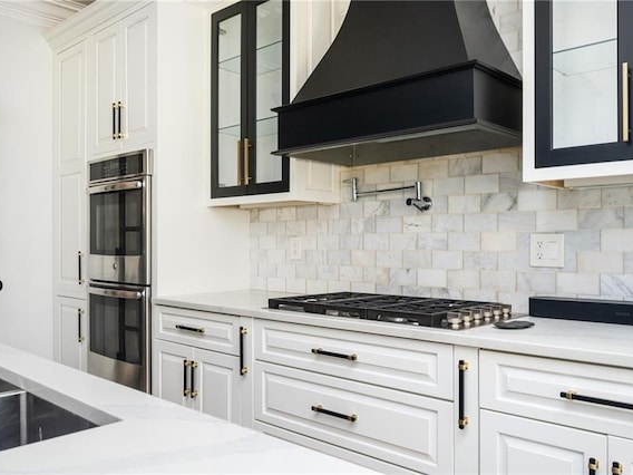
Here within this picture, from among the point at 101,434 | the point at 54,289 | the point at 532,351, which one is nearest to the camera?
the point at 101,434

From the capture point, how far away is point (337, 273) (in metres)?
3.00

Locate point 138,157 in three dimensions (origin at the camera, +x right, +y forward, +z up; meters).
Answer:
(-0.97, 3.12, 0.43)

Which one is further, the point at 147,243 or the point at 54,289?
the point at 54,289

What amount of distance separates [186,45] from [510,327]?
236 cm

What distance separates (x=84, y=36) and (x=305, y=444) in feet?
9.43

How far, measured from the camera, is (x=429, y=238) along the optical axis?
8.52ft

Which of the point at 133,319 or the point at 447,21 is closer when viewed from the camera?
the point at 447,21

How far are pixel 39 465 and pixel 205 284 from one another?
2.50 meters

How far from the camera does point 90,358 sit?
11.4ft

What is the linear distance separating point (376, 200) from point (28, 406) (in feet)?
6.26

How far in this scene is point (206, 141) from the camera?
3258 millimetres

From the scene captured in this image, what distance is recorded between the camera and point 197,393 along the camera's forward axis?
2.74m

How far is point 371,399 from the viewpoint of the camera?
200 centimetres

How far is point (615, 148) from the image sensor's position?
5.78 feet

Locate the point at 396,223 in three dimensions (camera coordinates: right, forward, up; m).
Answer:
(0.38, 2.73, 0.07)

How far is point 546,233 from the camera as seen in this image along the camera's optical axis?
222cm

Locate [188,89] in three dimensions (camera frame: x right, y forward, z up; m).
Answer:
(-0.72, 3.21, 0.83)

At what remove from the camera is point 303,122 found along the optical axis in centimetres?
245

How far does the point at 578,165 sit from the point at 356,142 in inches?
32.1

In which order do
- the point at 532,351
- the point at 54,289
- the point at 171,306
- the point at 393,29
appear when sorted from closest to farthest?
the point at 532,351
the point at 393,29
the point at 171,306
the point at 54,289

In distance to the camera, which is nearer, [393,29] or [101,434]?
[101,434]

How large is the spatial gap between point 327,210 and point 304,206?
0.59 ft
